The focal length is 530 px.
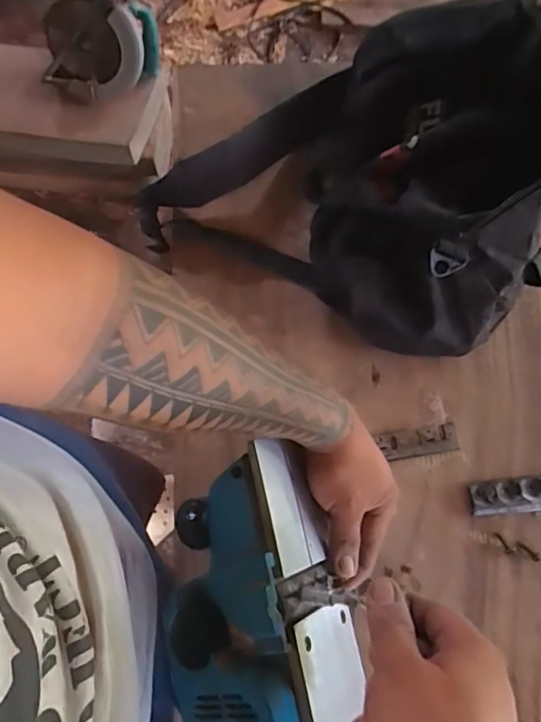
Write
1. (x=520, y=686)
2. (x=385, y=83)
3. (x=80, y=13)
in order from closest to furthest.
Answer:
(x=520, y=686) < (x=385, y=83) < (x=80, y=13)

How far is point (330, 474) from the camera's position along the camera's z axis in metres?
0.435

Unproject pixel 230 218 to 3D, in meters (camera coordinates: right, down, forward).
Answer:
(-0.045, -0.159, 0.606)

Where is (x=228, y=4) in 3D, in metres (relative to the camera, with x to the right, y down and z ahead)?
(-0.118, -0.990, 1.535)

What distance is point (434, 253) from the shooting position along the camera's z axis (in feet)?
1.675

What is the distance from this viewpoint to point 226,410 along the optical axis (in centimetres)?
35.4

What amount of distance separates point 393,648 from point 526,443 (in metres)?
0.345

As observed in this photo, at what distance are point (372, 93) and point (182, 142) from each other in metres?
0.220

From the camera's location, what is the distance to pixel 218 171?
0.601m

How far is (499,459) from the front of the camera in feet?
1.836

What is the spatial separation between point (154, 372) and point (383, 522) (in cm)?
26.1

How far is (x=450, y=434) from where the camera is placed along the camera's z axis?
0.562 metres

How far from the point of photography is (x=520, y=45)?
1.830 feet

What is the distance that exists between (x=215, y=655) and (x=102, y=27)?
1114mm

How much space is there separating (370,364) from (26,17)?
137.8cm

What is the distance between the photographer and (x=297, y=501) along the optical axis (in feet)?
1.447

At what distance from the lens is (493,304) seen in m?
0.534

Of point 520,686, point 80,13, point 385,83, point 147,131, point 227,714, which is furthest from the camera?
point 147,131

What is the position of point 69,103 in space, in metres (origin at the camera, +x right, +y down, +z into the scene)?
(-0.423, -0.540, 1.138)

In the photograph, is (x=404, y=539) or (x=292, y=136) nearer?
(x=404, y=539)

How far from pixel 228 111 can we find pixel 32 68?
758 mm

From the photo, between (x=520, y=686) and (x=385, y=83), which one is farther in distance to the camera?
(x=385, y=83)

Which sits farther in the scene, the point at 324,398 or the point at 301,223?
the point at 301,223
